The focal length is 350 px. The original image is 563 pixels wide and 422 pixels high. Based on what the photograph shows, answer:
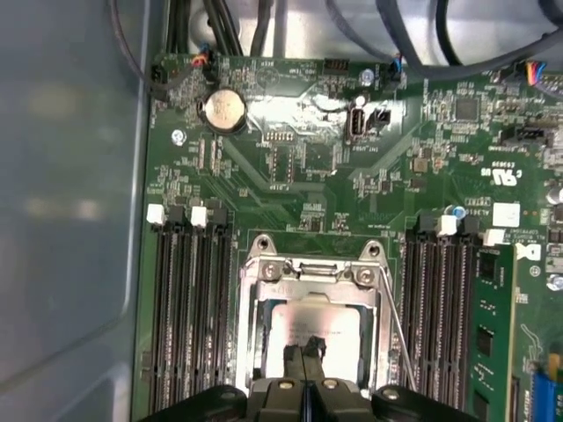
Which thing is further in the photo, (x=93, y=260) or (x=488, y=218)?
(x=488, y=218)

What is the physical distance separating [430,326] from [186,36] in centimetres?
20.4

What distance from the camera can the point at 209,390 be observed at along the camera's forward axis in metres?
0.105

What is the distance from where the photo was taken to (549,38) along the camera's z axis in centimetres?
16.2

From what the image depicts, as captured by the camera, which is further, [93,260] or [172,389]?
[172,389]

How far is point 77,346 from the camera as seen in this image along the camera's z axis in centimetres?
13.3

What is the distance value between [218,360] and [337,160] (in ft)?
0.386

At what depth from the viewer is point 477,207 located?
0.176 meters

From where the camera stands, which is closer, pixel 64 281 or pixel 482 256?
pixel 64 281

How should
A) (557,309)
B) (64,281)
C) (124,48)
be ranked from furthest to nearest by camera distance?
1. (557,309)
2. (124,48)
3. (64,281)

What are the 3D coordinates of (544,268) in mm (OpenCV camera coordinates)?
(134, 27, 175)

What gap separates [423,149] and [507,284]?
0.243ft

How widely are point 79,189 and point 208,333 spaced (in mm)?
92

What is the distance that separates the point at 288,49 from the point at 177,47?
0.062m

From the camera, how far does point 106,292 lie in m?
0.151

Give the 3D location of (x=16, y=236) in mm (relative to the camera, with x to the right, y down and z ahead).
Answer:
(-76, 6, 99)

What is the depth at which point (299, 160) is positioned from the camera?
0.584 feet

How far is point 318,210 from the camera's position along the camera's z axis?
177mm

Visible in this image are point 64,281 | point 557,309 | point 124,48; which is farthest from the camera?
point 557,309

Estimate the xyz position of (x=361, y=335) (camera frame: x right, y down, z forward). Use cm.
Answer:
(4.1, 5.9, 17.3)

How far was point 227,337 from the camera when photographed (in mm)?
175

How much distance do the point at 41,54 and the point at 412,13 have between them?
183 mm

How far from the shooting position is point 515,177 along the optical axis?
176mm
